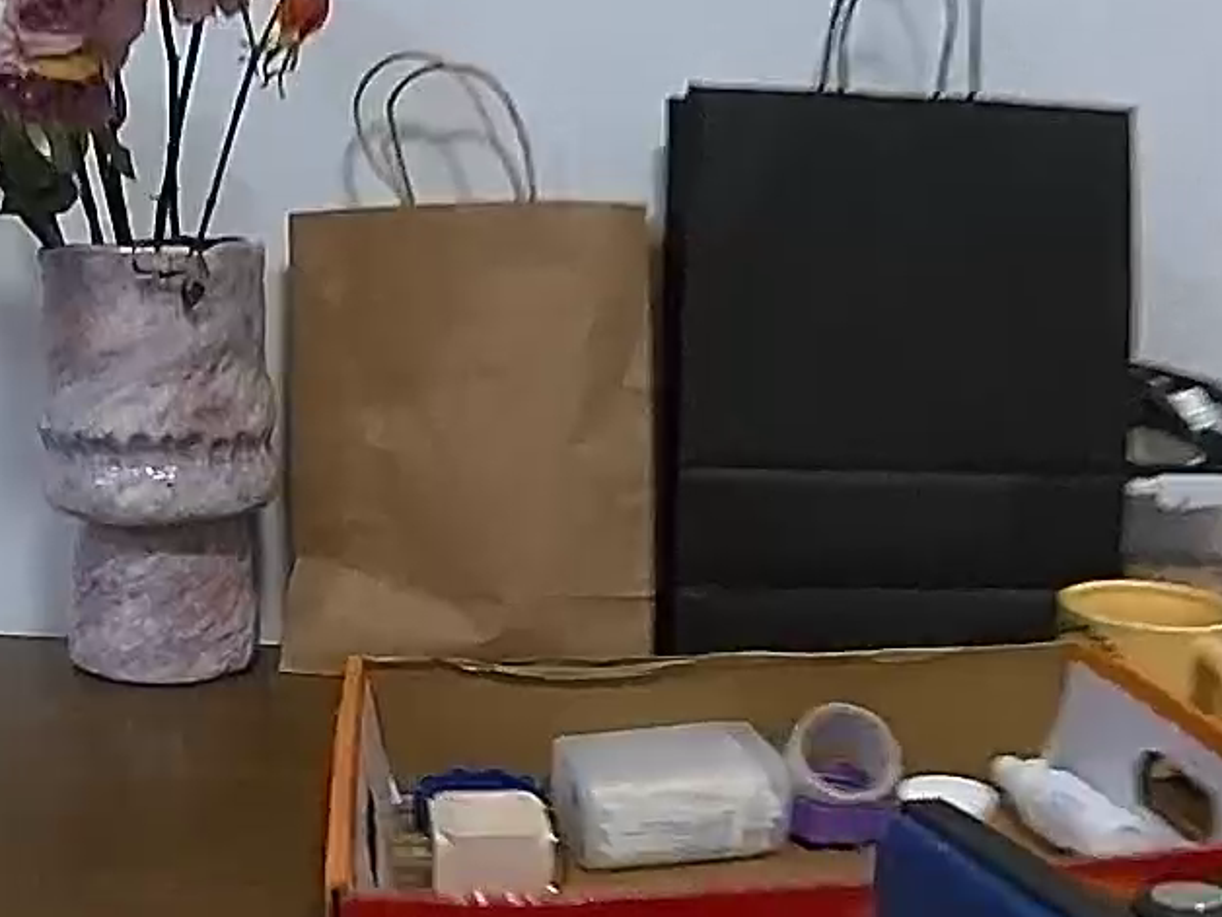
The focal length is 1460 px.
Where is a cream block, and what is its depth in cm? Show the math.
Position in the image: (489, 843)
Edge pixels: (432, 843), (555, 843)
Size in pixels = 555 - 432 = 123 px
Actual size ≈ 4.4 cm
Distance = focal length * actual size / size in pixels = 1460 * 4.4 / 123 = 52.2 cm
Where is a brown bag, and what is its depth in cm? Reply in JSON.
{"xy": [475, 425], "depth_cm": 79.3}
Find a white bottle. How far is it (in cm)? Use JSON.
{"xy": [1069, 805], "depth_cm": 53.1}
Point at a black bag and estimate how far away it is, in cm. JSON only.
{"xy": [894, 366], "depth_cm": 72.8}
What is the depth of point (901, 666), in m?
0.601
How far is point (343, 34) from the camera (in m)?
0.831
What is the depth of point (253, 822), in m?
0.604
